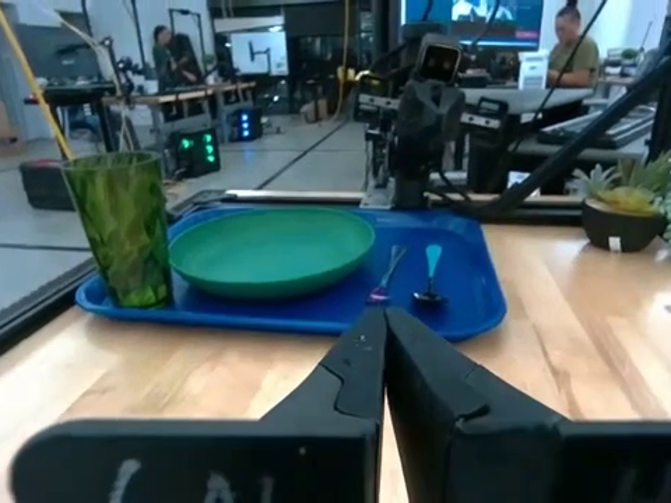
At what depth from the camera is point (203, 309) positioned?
1.586 feet

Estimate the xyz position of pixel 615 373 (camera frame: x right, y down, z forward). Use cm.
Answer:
(22.6, 9.9, 35.8)

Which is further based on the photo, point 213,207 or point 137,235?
point 213,207

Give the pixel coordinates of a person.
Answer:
(572, 50)

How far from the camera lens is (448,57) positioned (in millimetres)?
540

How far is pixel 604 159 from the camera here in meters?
0.762

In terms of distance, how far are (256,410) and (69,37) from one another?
5.004 metres

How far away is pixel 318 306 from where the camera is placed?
0.480 m

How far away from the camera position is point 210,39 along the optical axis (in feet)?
17.669

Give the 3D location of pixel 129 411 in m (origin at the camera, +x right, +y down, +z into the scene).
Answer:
(-0.156, 0.121, 0.341)

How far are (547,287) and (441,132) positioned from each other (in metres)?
0.211

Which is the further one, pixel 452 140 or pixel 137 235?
pixel 452 140

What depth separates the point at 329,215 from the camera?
64.8 cm

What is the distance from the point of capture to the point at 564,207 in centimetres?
71.8

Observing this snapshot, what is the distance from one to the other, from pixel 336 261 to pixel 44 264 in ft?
9.510

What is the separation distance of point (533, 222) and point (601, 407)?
0.421m

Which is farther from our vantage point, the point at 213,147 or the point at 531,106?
the point at 213,147

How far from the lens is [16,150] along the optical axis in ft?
17.824
